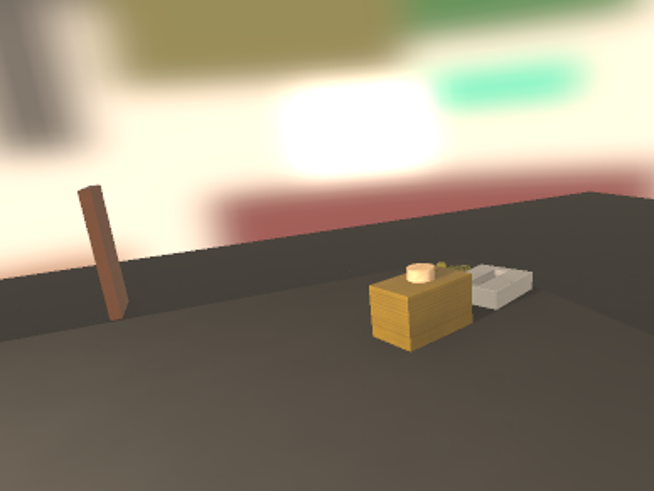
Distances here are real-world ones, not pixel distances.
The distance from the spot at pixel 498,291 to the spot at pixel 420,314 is 120 mm.
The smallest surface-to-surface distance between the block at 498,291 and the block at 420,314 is 38 mm.
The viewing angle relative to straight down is 77°.
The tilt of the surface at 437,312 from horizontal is 90°.
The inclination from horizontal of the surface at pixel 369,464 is 0°.
